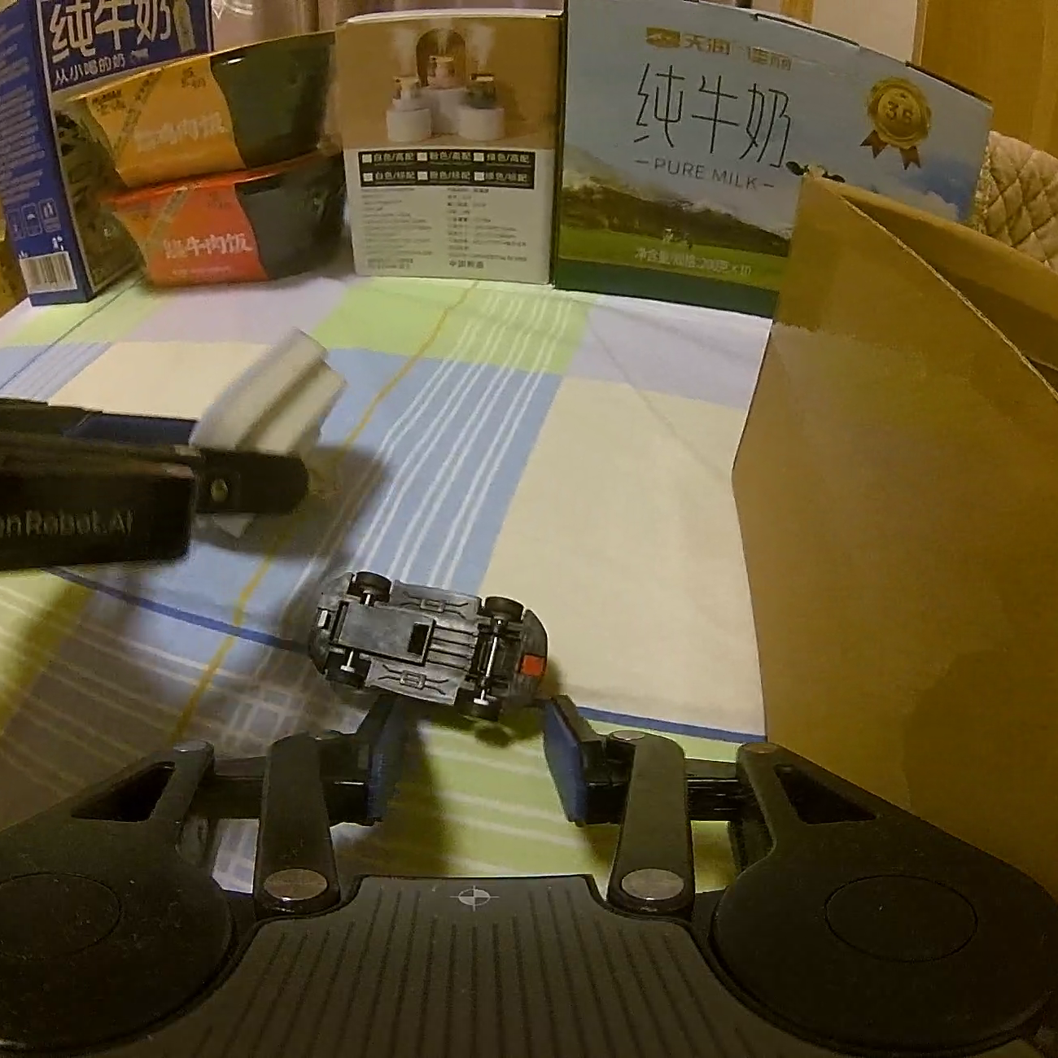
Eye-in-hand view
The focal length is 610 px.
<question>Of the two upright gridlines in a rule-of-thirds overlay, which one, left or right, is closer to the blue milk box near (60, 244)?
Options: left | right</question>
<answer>left</answer>
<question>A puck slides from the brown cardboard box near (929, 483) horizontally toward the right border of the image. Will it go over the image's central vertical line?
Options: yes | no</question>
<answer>no</answer>
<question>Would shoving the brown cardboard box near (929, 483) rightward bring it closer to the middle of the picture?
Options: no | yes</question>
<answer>no</answer>
